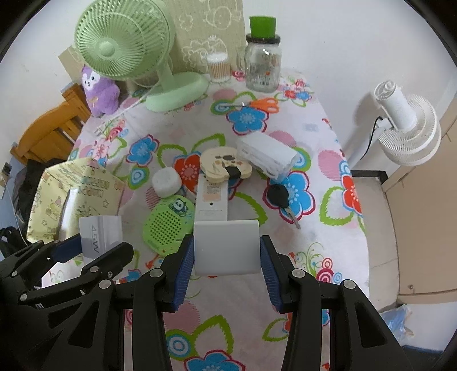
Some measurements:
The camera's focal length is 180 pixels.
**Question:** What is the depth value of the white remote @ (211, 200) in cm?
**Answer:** 23.8 centimeters

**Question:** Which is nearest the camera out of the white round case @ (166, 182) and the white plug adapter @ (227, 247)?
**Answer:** the white plug adapter

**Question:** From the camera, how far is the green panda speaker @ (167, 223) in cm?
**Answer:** 24.4 centimeters

